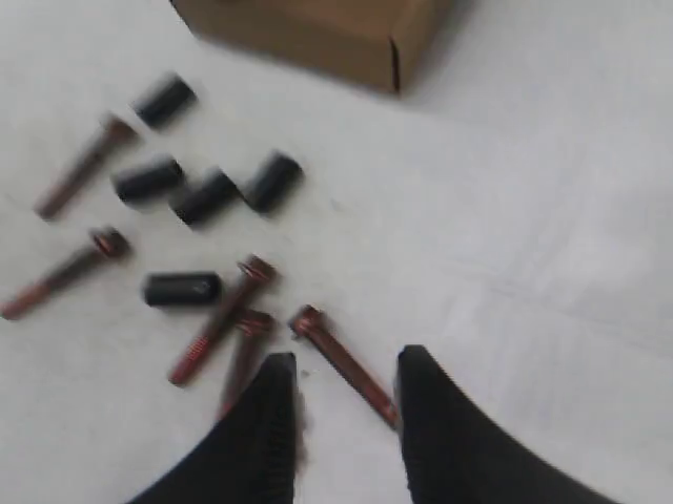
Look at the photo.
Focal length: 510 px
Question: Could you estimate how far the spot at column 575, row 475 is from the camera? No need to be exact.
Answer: Around 0.22 metres.

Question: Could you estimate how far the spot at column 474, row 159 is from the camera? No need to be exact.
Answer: Around 0.26 metres.

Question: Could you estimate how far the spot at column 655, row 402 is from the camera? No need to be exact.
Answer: Around 0.22 metres.

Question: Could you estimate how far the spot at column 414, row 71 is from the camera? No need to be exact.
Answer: Around 0.28 metres.

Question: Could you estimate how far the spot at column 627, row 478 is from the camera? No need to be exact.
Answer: Around 0.22 metres.

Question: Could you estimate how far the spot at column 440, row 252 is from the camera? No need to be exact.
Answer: Around 0.25 metres.

